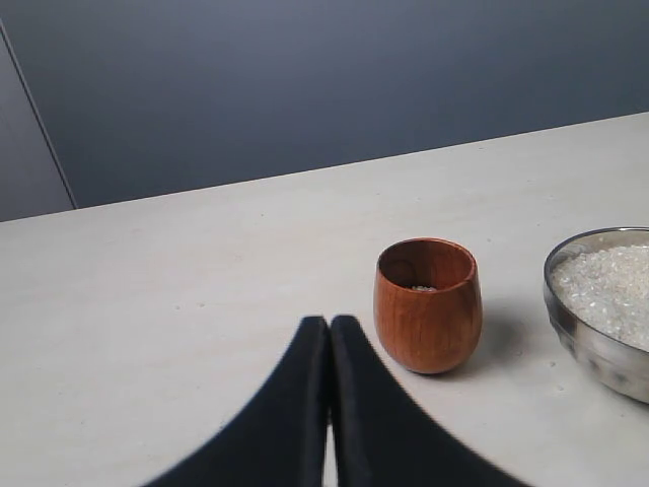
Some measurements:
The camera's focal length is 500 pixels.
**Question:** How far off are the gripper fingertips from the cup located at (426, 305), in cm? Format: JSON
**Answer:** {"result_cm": 20.8}

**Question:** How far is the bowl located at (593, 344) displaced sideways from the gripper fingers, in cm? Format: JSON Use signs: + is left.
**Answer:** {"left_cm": -15.5}

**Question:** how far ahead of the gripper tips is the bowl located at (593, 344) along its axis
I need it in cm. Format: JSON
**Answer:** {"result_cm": 14.9}

